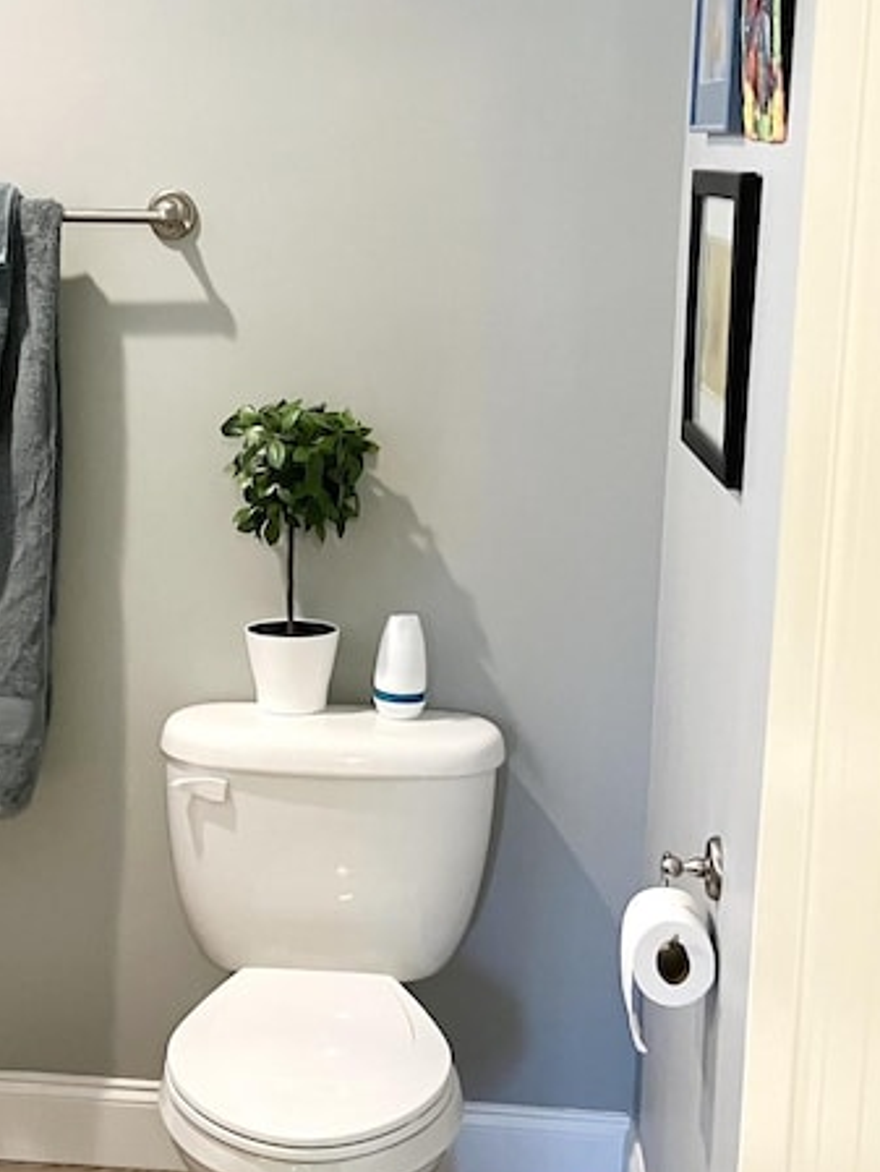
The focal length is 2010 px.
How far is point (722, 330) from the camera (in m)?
2.303
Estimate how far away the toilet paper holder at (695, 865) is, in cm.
222.0
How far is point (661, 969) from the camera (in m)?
2.219
